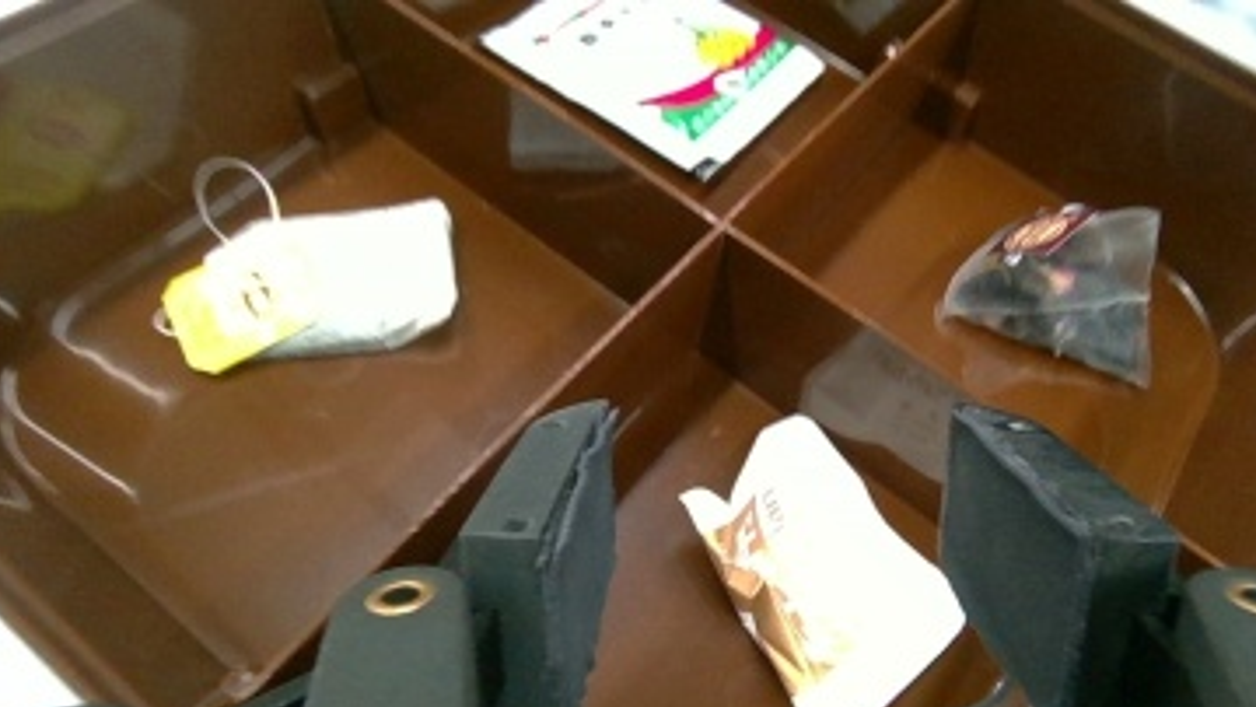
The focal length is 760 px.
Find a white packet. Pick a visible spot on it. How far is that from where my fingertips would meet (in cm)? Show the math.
Where the fingertips would meet: at (782, 463), depth ≈ 11.2 cm
White packet: at (844, 603), depth ≈ 16.2 cm
Ahead = object depth - fingertip depth = 16.2 - 11.2 = 5.0 cm
Right of the fingertips ≈ 1.8 cm
Down from the fingertips ≈ 3.3 cm
Straight-line distance = √(ahead² + right² + down²) = √(5.0² + 1.8² + 3.3²) = 6.3 cm
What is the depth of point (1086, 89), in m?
0.21
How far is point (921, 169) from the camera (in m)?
0.24
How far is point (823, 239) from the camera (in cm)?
21.4
